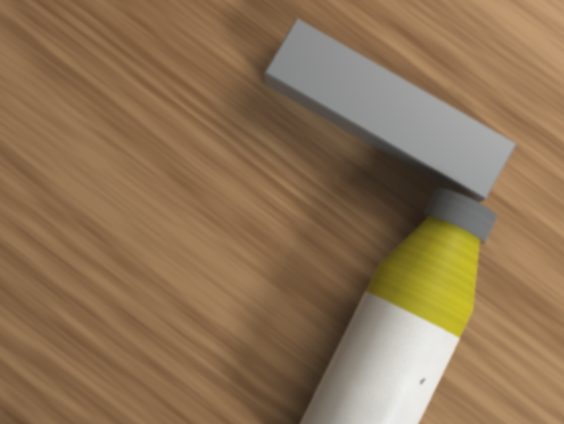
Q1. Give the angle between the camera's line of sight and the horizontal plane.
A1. 85°.

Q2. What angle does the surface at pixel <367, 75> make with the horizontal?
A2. 0°.

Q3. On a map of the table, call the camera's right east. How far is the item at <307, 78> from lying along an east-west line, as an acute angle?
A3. 30°.

